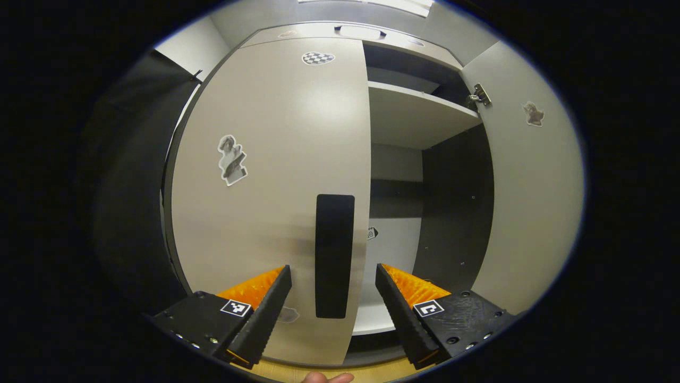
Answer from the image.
Input: what depth is the spot at pixel (267, 126) at
Output: 16 centimeters
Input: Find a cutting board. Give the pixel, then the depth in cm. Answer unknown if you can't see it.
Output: unknown
Input: Where in the image can you see a figure sticker? Answer unknown if you can't see it.
Output: (232, 159)
Input: Find a tall dark handle. Give the pixel, then the depth in cm. Answer unknown if you can't see it.
Output: (334, 255), 13 centimeters
